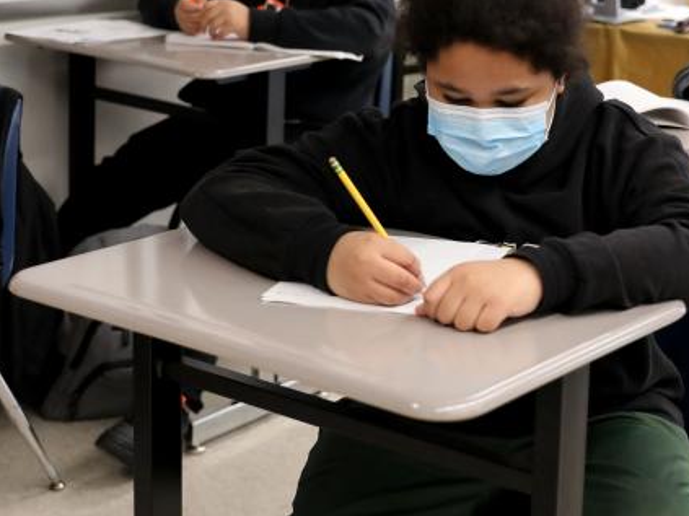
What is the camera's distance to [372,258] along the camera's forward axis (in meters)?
1.46

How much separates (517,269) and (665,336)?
0.41m

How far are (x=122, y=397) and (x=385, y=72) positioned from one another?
3.08ft

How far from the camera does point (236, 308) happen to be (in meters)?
1.45

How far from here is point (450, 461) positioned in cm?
144

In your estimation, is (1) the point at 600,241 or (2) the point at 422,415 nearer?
(2) the point at 422,415

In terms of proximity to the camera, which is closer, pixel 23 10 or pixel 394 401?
pixel 394 401

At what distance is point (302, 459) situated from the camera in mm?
2914

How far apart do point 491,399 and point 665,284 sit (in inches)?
13.0

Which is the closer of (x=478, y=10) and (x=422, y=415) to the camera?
(x=422, y=415)

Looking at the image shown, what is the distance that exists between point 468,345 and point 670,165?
43 centimetres

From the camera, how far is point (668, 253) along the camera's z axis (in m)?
1.48

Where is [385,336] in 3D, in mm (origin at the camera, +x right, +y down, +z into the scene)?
(37, 71, 1369)

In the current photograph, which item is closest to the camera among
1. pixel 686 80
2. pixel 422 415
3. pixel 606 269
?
pixel 422 415

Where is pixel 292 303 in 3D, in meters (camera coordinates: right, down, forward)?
(-0.05, 0.04, 1.47)

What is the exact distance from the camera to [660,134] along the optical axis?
66.5 inches

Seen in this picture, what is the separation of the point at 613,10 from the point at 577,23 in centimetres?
261

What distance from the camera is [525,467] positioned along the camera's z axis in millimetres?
1410

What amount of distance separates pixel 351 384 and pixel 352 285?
8.8 inches

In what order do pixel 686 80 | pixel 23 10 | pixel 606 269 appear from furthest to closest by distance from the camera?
1. pixel 23 10
2. pixel 686 80
3. pixel 606 269

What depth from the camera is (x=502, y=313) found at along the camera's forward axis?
138 centimetres

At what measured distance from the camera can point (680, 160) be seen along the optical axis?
166cm

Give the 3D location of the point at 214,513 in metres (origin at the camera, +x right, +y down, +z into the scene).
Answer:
(-0.23, 0.45, 2.73)
